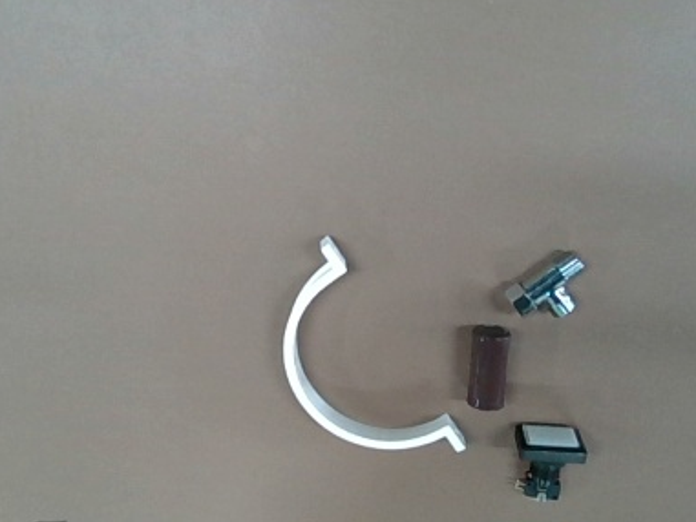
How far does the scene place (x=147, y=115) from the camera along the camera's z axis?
53.3 cm

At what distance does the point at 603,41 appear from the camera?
1.654 ft

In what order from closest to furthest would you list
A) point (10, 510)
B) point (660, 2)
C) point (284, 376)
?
point (660, 2)
point (284, 376)
point (10, 510)

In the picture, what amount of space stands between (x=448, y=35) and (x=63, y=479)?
49.1 centimetres

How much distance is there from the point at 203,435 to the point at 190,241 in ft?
0.553

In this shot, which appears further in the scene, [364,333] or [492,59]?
[364,333]

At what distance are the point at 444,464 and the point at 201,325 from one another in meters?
0.233

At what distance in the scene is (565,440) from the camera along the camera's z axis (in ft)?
1.808

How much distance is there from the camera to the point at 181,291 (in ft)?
1.851

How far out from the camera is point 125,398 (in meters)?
0.590

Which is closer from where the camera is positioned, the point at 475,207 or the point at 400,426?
the point at 475,207

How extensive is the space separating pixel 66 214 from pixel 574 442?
43.7 cm

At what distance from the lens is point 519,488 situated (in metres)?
0.587

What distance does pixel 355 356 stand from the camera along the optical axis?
57.0 cm

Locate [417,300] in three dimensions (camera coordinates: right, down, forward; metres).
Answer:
(0.054, 0.031, 0.556)

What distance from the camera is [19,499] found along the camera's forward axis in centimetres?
62.0

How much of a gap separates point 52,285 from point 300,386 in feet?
0.720

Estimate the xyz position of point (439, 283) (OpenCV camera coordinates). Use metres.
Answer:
(0.070, 0.018, 0.551)

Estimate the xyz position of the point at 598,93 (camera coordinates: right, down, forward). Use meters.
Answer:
(0.177, -0.118, 0.513)

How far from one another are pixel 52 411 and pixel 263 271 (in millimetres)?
229

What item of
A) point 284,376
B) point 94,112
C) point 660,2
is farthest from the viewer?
point 284,376

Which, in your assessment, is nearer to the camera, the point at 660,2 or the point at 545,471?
the point at 660,2

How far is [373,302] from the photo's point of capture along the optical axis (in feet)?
1.829
